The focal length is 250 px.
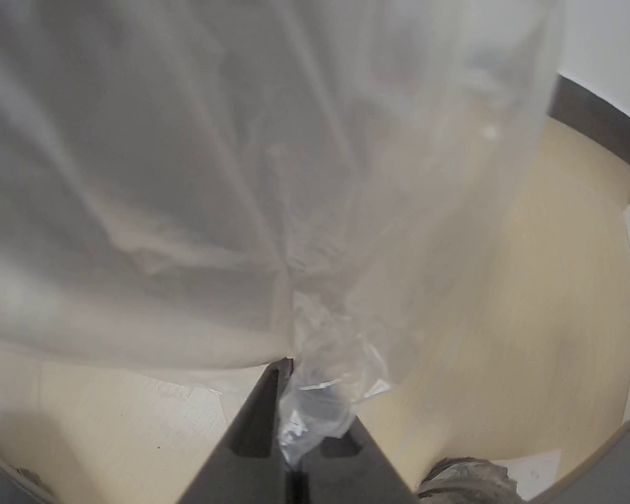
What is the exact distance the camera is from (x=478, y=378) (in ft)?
0.589

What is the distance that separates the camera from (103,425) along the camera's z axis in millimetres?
167

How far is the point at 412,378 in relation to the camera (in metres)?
0.188

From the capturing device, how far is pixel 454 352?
193mm

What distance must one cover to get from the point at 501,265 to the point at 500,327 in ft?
0.217

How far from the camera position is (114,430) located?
165 millimetres

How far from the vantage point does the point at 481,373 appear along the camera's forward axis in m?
0.181

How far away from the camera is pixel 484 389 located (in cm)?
17.4

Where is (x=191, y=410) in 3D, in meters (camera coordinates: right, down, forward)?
(-0.106, 0.144, 0.181)

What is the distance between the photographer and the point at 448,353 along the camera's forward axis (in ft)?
0.636

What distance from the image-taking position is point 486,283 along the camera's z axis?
220 mm

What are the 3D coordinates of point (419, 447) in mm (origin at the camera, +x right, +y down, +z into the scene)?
(86, 155, 159)

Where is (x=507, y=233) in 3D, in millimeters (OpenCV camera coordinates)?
(222, -17, 241)
